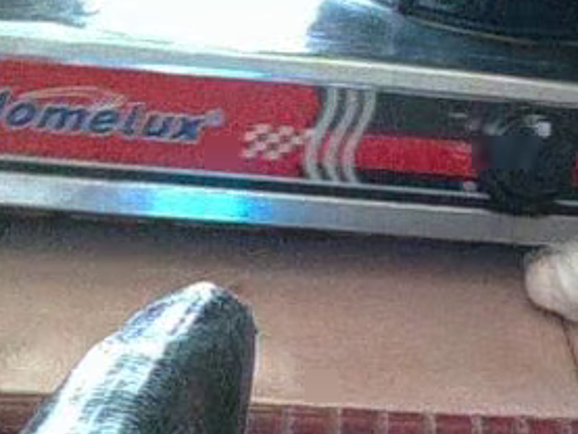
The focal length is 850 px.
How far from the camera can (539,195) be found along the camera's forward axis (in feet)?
1.255

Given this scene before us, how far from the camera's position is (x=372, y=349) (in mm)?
366

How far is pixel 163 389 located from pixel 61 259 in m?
0.352

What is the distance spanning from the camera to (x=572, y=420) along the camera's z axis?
33.4 centimetres

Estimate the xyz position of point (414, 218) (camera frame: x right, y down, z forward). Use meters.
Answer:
(0.059, 0.000, 0.392)

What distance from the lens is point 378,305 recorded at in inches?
15.28

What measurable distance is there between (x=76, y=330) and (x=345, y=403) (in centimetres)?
12.1

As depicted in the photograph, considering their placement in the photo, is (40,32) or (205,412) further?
(40,32)

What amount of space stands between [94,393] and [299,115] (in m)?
0.327

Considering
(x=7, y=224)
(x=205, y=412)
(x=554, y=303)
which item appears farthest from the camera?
(x=7, y=224)

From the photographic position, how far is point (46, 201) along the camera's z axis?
40.0 cm

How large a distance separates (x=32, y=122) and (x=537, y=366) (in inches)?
9.89

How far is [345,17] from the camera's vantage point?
45.0 cm

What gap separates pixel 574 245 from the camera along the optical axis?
383 mm

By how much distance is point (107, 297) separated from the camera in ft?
1.284

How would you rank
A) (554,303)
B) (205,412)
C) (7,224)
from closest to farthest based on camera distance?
1. (205,412)
2. (554,303)
3. (7,224)

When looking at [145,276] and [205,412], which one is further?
[145,276]

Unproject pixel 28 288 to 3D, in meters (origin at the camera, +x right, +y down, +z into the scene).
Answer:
(-0.115, 0.033, 0.396)

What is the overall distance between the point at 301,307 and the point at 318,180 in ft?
0.194

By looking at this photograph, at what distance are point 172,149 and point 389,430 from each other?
161mm

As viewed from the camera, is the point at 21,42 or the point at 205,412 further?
the point at 21,42

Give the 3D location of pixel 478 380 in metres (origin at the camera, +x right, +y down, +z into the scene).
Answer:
(0.081, 0.070, 0.352)

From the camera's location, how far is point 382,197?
0.392 metres
